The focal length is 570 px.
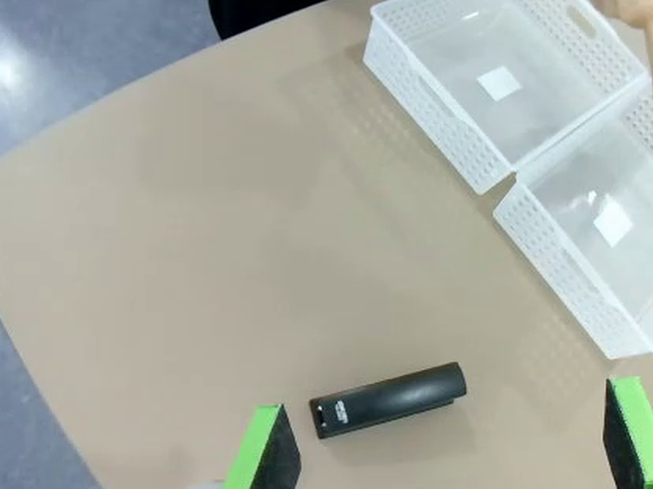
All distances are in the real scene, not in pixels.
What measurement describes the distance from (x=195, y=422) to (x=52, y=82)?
57.09 inches

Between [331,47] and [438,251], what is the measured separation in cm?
24.9

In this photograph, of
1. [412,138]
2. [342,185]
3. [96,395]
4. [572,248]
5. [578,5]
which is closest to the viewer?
[96,395]

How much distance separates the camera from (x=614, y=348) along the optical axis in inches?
19.45

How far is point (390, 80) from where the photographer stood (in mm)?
566

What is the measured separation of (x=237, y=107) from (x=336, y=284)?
0.645 feet

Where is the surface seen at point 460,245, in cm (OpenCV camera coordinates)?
(12.6, 0.1, 52.8)

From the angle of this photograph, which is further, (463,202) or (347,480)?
(463,202)

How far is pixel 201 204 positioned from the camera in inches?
19.27

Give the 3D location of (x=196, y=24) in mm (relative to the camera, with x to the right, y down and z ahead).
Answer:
(-426, -699, 1702)

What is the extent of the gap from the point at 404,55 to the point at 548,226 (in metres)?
0.209

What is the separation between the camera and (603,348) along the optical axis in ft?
1.673

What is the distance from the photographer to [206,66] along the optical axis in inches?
21.40

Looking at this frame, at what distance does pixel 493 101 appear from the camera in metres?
0.608

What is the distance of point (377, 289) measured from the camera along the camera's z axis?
493 millimetres

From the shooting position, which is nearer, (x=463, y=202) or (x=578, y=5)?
(x=463, y=202)

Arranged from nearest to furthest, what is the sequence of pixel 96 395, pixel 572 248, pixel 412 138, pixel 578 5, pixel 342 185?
pixel 96 395 < pixel 572 248 < pixel 342 185 < pixel 412 138 < pixel 578 5

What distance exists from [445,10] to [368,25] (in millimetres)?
90

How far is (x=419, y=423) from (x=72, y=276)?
1.024 feet

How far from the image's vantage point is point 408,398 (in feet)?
1.362

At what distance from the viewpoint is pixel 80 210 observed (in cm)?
46.2

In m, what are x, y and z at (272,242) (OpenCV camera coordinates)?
(-0.047, -0.002, 0.490)

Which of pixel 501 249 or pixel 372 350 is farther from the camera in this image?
pixel 501 249
